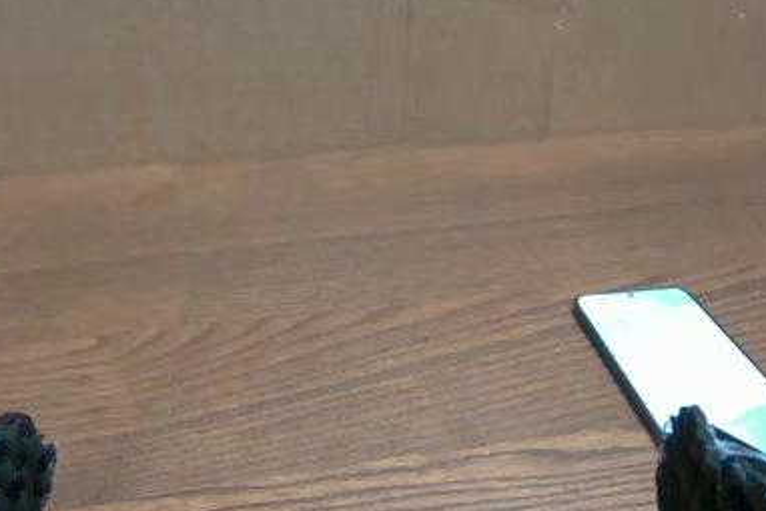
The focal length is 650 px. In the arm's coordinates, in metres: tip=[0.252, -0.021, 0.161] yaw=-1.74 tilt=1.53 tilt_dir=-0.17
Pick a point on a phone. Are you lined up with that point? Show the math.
Phone: at (678, 365)
Going straight down, the gripper lands: below the image
Error right in the image ≈ 0.173 m
Error up in the image ≈ 0.204 m
Image right, in the arm's axes = (cos(yaw), sin(yaw)) = (cos(-1.74), sin(-1.74)) = (-0.168, -0.986)
Image up, in the arm's axes = (-sin(yaw), cos(yaw)) = (0.986, -0.168)
Move = error right · image right + error up · image up = 0.173 · (-0.168, -0.986) + 0.204 · (0.986, -0.168) = (0.172, -0.205) m
Target = tip + move = (0.252, -0.021) + (0.172, -0.205) = (0.424, -0.226) m
Distance to move = √(0.172² + (-0.205)²) = 0.268 m
Lined up (within 0.02 m)? 0.268 ≥ 0.02, so no
